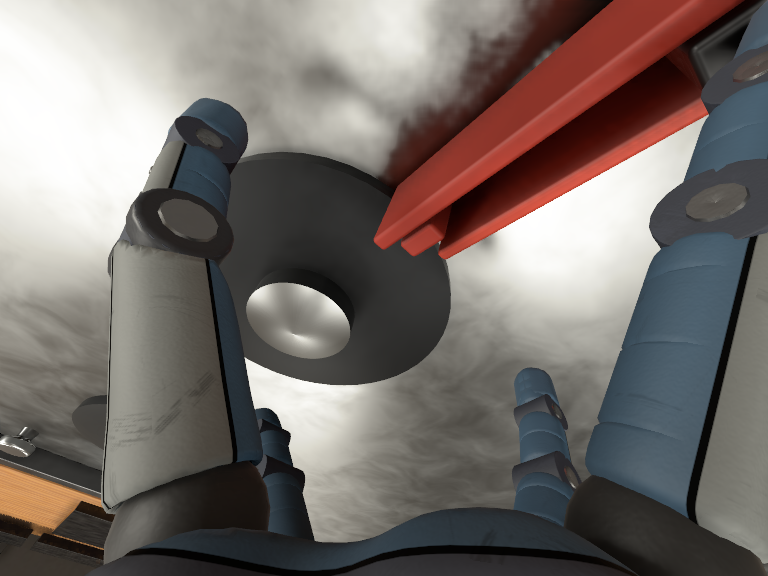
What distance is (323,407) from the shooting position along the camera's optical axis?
0.348m

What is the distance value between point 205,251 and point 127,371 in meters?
0.024

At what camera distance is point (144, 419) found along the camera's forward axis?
43 mm

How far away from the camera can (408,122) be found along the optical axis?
16.6cm

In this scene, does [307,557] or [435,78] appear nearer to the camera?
[307,557]

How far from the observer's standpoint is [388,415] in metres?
0.342

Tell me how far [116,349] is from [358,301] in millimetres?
175

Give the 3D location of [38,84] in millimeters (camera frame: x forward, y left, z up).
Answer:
(177, 185, 109)

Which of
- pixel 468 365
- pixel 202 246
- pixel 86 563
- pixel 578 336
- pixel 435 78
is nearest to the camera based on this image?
pixel 202 246

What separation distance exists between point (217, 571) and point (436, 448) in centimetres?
38.0

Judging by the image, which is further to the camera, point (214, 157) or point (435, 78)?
point (435, 78)

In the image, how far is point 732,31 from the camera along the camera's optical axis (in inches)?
3.02

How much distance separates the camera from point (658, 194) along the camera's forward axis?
0.566 ft

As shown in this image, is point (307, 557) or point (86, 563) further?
point (86, 563)

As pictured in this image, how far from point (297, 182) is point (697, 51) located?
15.8 cm

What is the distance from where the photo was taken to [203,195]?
71mm

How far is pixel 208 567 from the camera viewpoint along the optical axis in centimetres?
3.3

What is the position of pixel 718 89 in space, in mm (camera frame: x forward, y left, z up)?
(65, -66, 39)

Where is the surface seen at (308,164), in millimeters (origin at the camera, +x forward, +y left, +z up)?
(173, 40, 65)

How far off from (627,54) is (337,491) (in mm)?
563

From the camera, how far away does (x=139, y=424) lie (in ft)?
0.140

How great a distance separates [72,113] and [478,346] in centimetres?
29.7

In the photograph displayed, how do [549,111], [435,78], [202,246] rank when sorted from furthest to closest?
1. [435,78]
2. [549,111]
3. [202,246]
